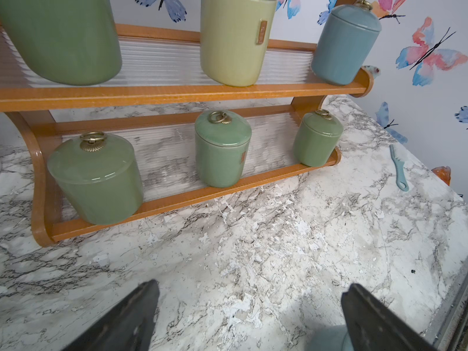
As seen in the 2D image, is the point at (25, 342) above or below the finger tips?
In the 2D image, the point at (25, 342) is below the finger tips.

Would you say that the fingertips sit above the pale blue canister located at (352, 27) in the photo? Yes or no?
No.

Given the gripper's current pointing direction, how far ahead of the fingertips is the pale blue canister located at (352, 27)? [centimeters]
I'd say 25.1 cm.

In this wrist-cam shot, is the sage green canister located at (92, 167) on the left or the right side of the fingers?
That's left.

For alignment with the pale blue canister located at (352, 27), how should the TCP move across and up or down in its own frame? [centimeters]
Shift 13.6 cm right and 13.7 cm up.

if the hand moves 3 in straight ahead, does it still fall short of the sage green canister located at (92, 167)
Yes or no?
Yes

